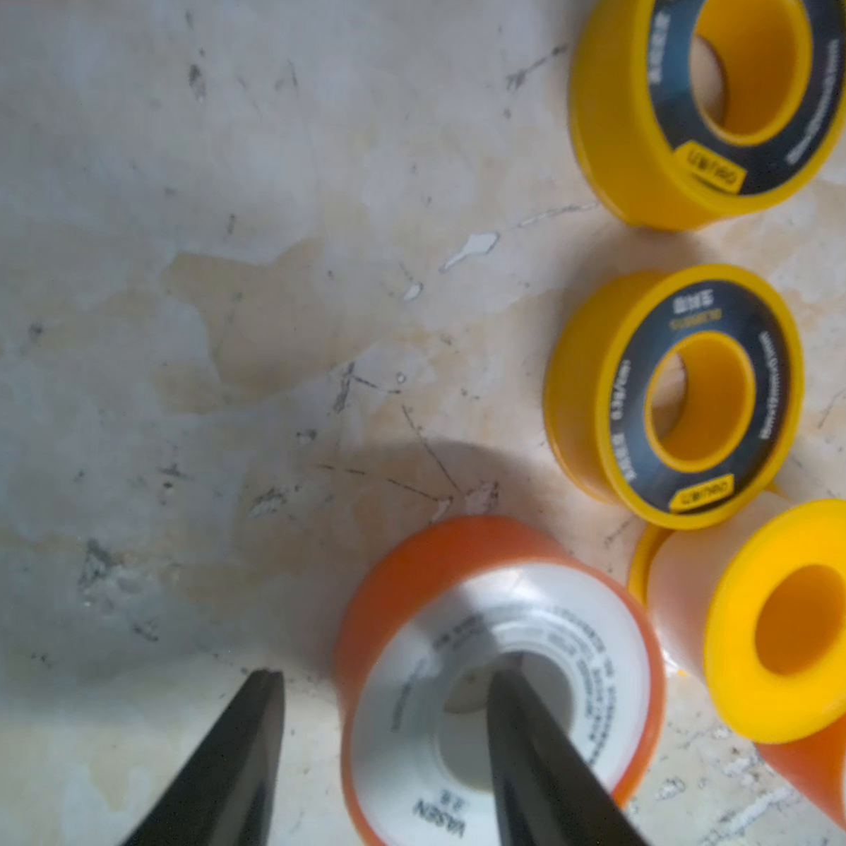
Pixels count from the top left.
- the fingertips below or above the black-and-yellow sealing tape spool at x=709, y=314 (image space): below
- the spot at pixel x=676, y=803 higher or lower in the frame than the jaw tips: lower
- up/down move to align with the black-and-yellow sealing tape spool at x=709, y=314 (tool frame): 6 cm up
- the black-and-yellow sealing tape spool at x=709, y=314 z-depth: 10 cm
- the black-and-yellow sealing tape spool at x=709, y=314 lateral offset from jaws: 7 cm right
